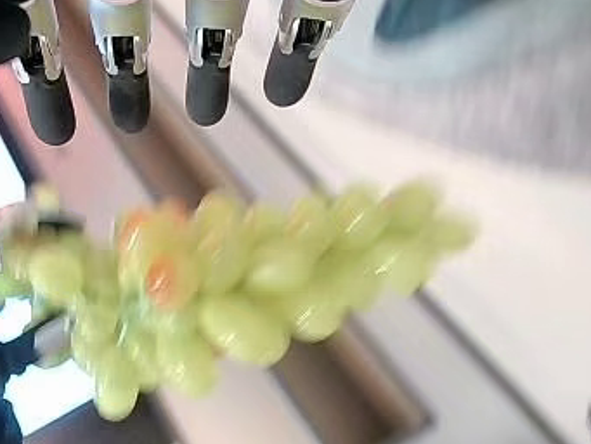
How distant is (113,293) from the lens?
20.9 centimetres

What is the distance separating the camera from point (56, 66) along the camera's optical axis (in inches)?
6.30

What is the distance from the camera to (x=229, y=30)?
169 millimetres

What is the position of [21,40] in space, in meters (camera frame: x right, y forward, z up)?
(-0.031, 0.059, 0.021)

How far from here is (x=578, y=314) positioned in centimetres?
126.3

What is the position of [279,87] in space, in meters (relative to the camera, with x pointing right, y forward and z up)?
(-0.005, 0.152, 0.036)

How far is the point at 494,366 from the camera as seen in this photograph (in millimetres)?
1521

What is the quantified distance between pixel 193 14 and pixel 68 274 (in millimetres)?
111

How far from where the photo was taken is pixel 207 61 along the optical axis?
18.5 cm

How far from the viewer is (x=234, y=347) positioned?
0.20m

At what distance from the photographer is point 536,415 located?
4.854ft

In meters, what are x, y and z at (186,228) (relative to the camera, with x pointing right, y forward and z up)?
(-0.041, 0.205, -0.002)

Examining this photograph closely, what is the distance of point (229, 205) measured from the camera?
221 millimetres
